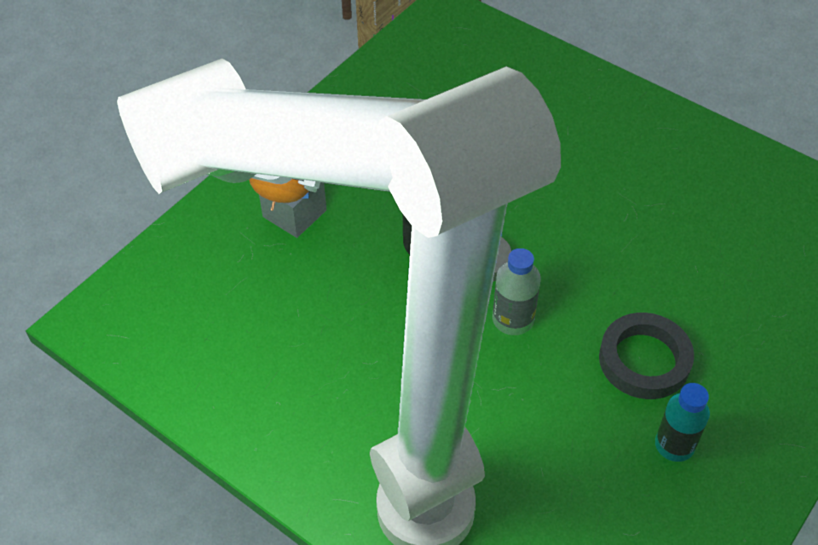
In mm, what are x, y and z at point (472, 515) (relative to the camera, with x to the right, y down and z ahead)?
(69, 266, 1180)

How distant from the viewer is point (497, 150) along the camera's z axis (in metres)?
0.668

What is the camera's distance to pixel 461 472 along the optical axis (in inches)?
43.26

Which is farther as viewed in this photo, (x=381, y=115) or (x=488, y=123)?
(x=381, y=115)

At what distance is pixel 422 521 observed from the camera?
3.826 ft

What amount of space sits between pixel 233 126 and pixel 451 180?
0.726ft

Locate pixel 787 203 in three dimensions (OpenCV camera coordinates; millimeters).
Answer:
(523, -95, 1494)

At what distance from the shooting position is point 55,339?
1.361 meters

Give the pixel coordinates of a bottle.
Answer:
(683,423)

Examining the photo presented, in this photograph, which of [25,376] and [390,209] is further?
[25,376]

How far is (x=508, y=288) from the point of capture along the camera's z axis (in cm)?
129.5

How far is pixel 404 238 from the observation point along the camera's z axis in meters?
1.435

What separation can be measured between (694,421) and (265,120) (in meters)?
0.643

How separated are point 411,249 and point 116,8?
8.733 feet

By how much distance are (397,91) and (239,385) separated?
0.551m

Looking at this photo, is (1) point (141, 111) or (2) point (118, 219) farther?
(2) point (118, 219)

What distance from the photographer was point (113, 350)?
135.0 cm

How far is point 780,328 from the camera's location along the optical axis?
1.367 m
